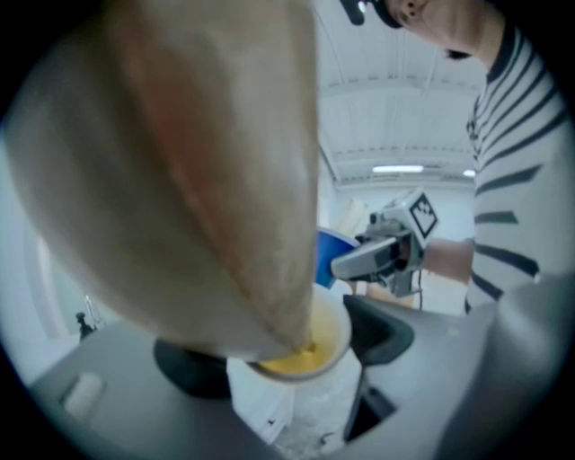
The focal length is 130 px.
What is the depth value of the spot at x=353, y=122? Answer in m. 1.757 meters
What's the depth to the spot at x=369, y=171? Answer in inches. 126.8 inches
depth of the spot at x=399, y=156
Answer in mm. 2150 millimeters
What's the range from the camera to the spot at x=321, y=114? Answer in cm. 166.7 centimeters
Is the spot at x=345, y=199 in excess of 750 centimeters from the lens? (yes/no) No
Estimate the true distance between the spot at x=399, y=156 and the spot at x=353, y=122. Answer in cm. 132.3 centimeters
